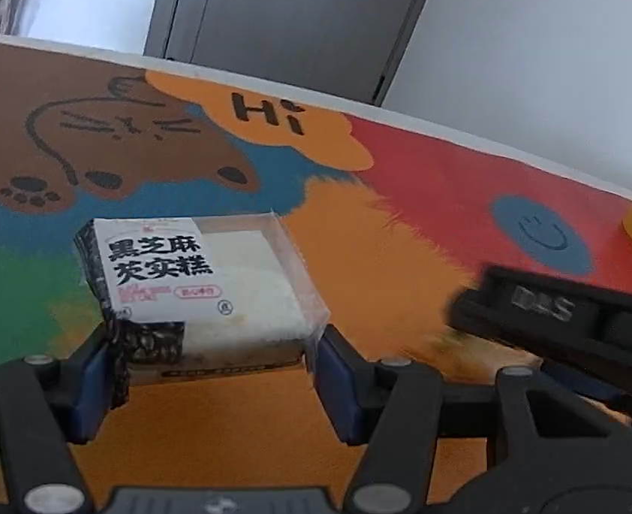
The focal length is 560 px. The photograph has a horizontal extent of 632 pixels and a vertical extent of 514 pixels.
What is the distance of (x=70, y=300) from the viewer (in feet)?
0.658

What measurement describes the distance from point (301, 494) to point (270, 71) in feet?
6.255

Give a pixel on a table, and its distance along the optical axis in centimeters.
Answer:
(413, 182), 37.5 centimeters

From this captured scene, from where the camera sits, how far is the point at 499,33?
135.3 cm

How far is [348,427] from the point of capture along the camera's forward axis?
0.109 meters

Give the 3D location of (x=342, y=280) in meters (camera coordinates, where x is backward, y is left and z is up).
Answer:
(-0.271, -0.013, -0.011)

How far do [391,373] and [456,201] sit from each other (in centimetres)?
29.0

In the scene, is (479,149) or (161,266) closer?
(161,266)

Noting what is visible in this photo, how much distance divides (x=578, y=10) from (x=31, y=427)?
1313 mm

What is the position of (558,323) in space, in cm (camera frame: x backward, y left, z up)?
(-16.1, -7.6, -2.1)

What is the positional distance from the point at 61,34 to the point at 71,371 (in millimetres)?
1828

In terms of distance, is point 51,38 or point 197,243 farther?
point 51,38

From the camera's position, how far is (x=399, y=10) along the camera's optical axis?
1776 millimetres

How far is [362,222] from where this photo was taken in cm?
31.6

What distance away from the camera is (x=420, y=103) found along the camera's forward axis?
1.722 metres

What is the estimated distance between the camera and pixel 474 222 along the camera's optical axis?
367 millimetres

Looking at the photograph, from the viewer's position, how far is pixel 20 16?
1485 millimetres

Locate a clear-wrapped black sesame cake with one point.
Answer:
(203, 288)

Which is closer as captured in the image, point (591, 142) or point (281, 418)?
point (281, 418)
